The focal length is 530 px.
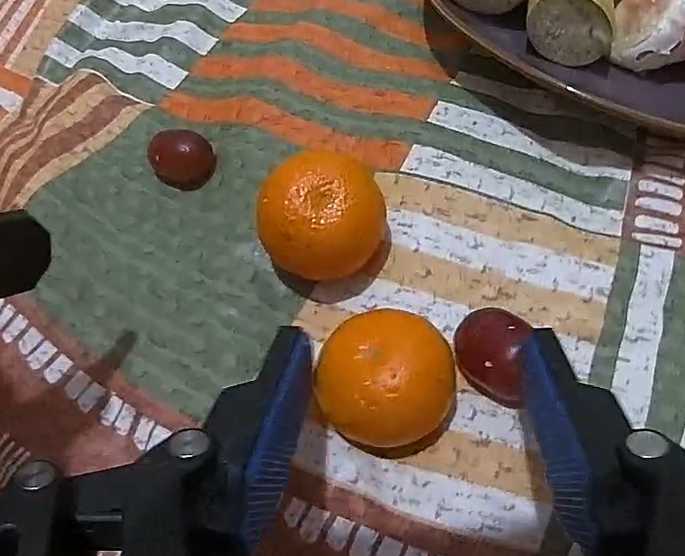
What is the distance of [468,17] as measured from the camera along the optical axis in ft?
0.614

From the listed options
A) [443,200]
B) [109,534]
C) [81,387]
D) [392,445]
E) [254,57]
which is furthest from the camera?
[254,57]

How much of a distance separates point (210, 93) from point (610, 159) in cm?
16.1

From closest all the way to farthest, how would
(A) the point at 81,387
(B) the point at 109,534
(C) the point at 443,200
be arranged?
1. (B) the point at 109,534
2. (A) the point at 81,387
3. (C) the point at 443,200

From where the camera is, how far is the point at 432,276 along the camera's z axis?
6.02 inches

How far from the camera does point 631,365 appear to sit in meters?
0.130

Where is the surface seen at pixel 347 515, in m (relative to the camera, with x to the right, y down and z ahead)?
(0.000, 0.057, 0.118)

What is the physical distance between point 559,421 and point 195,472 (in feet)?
0.204

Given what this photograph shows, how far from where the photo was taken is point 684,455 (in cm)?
7.0

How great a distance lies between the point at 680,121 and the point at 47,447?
0.225m

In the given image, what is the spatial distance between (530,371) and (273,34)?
7.49 inches

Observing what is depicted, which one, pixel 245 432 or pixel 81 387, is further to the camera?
pixel 81 387

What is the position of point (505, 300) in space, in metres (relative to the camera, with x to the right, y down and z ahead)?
(0.046, 0.007, 0.145)

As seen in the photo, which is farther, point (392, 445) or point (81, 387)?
point (81, 387)

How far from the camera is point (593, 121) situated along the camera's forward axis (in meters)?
0.175

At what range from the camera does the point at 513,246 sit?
15.3 centimetres

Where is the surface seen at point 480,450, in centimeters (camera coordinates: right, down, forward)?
(3.3, 4.4, 12.5)

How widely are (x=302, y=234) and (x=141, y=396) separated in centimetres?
6.4

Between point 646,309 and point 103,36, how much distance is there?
0.284 metres

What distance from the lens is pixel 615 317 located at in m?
0.137

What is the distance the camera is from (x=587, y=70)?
180mm

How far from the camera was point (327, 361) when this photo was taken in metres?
0.121
